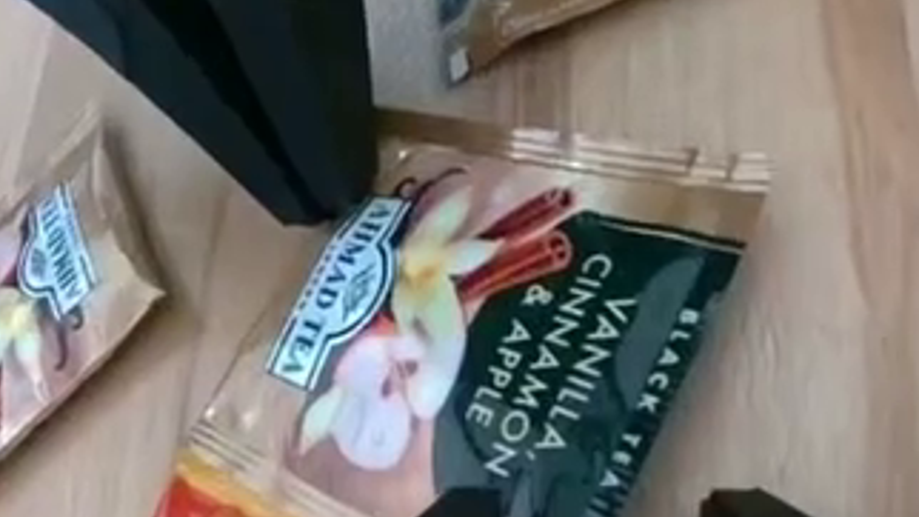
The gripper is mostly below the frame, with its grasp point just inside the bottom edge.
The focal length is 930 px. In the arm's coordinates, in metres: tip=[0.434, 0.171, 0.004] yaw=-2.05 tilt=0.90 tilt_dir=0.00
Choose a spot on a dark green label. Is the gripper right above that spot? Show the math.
Dark green label: at (580, 347)
Going straight down, the gripper lands at: (618, 513)
Error right in the image ~ -0.004 m
Error up in the image ~ 0.023 m
Image right, in the arm's axes = (cos(yaw), sin(yaw)) = (cos(-2.05), sin(-2.05)) = (-0.461, -0.887)
Image up, in the arm's axes = (-sin(yaw), cos(yaw)) = (0.887, -0.461)
Move = error right * image right + error up * image up = -0.004 * (-0.461, -0.887) + 0.023 * (0.887, -0.461) = (0.022, -0.007) m
New position = tip + move = (0.434, 0.171) + (0.022, -0.007) = (0.456, 0.164) m
Length of the move = sqrt(0.022**2 + (-0.007)**2) = 0.023 m
Lined up (within 0.02 m)? 0.023 >= 0.02, so no
